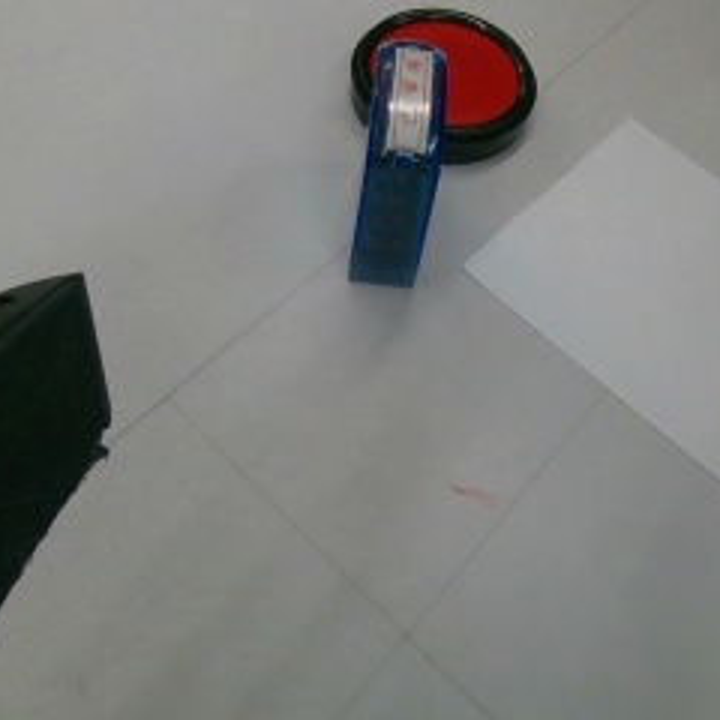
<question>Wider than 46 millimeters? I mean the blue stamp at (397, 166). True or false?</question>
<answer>false</answer>
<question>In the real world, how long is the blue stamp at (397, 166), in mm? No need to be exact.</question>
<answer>approximately 69 millimeters</answer>
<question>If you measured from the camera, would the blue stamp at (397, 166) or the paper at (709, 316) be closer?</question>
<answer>the blue stamp</answer>
